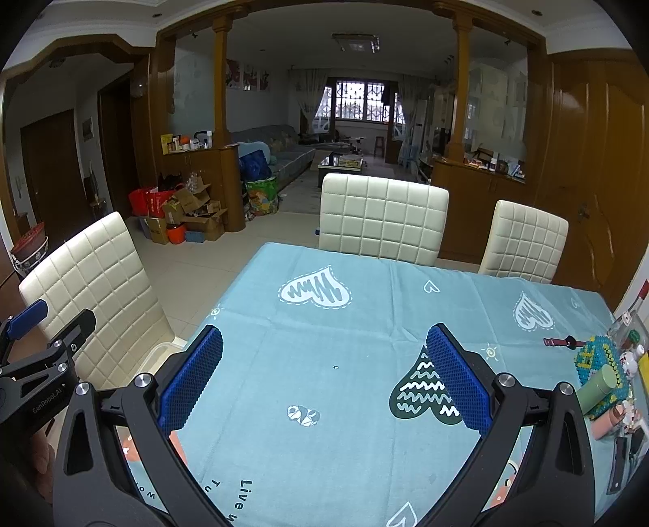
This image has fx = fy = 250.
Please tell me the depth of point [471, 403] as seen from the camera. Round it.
0.07 m

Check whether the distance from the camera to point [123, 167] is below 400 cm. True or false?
True

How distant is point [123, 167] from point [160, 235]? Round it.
1.56 m

